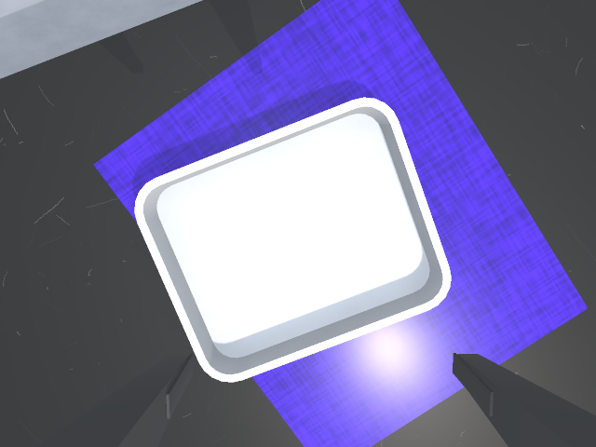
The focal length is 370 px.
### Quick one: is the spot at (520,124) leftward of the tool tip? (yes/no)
No.

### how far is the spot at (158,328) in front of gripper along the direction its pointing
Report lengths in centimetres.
25.3 cm.

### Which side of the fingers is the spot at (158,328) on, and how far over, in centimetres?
Left 15.0 cm.

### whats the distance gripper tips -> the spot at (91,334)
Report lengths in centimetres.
34.8 cm.

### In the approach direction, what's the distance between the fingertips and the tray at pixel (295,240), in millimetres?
248 mm.

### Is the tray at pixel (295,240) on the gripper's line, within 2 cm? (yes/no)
Yes.

